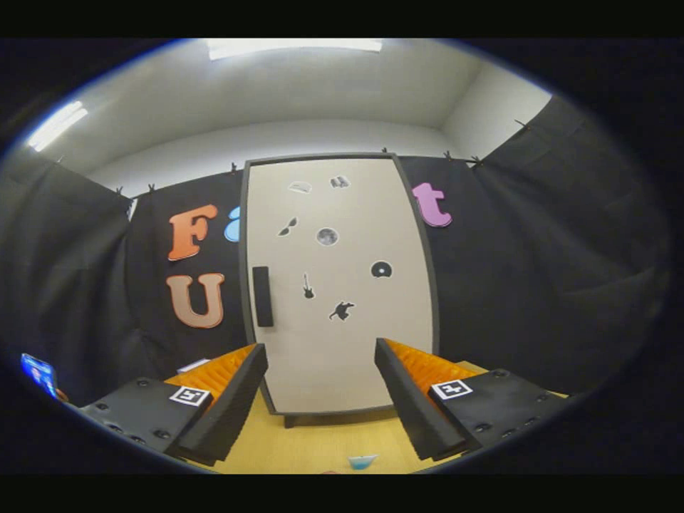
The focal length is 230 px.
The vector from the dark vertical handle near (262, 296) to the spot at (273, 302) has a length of 0.031m.
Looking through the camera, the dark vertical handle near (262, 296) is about 0.464m away.
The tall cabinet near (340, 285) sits 0.501m from the camera.
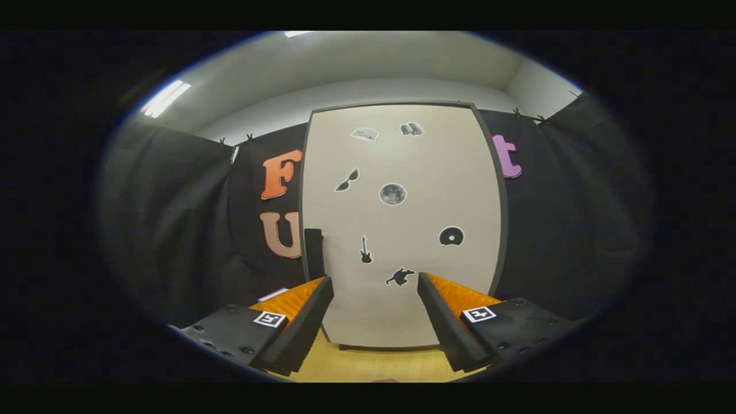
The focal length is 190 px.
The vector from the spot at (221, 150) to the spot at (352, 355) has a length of 1.722m.
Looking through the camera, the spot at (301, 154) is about 1.063m away.
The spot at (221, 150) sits 1.057m from the camera.
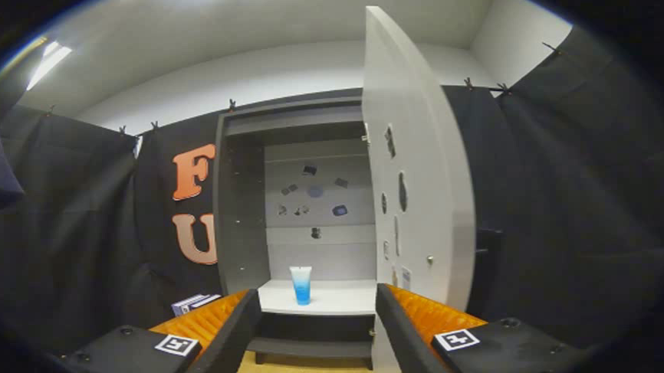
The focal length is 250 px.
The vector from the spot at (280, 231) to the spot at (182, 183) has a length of 0.721m.
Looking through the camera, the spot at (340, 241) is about 0.864m away.
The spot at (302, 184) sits 0.908m from the camera.
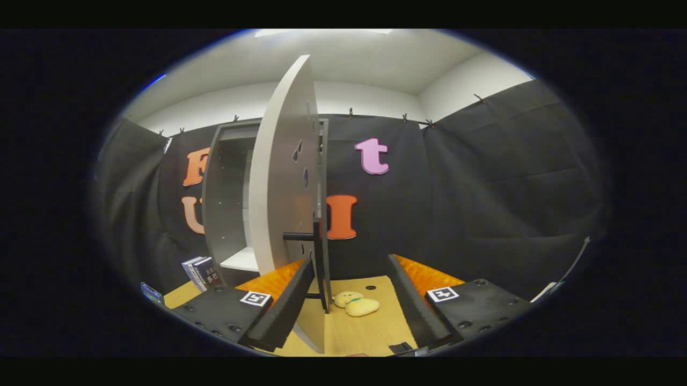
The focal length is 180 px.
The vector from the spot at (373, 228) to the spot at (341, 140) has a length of 0.656m.
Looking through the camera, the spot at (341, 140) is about 1.059m away.
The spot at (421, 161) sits 1.119m from the camera.
